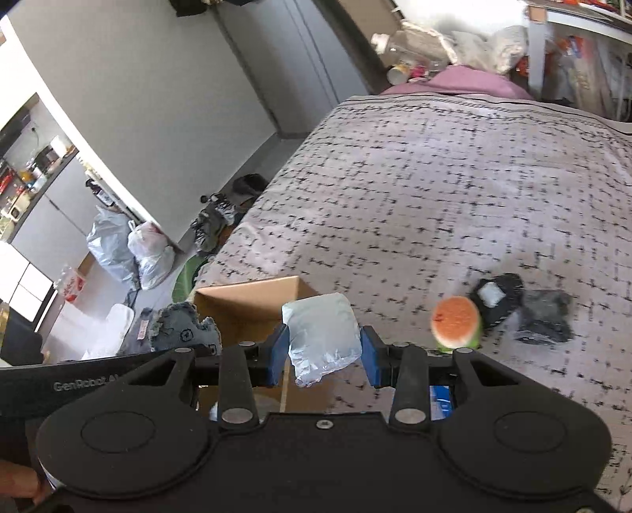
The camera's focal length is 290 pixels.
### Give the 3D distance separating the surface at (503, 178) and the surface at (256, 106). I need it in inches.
61.2 inches

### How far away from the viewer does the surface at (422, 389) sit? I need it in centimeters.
6.7 centimeters

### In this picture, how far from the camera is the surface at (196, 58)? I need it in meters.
1.130 meters

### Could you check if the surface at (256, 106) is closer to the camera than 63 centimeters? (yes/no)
no

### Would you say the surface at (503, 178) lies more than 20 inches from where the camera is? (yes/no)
no

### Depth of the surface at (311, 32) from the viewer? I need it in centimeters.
103.3 centimeters

